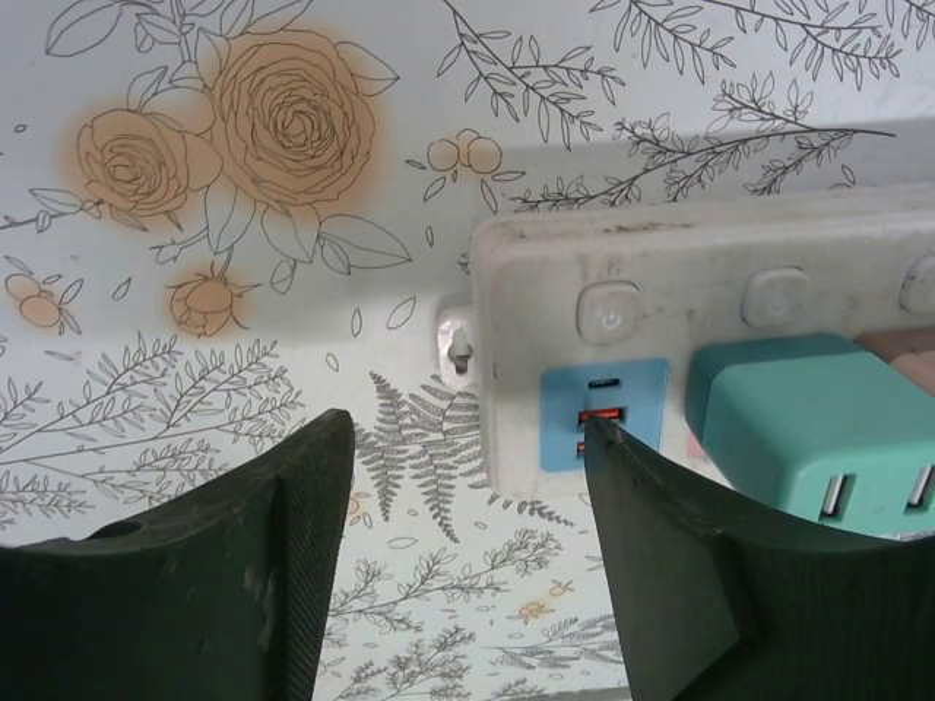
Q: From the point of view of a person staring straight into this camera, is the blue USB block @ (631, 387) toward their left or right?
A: left
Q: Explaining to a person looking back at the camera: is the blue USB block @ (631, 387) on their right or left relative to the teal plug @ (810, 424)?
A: right
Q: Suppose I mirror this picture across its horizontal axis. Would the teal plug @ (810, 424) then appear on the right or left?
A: right
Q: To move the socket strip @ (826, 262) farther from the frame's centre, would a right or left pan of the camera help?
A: left
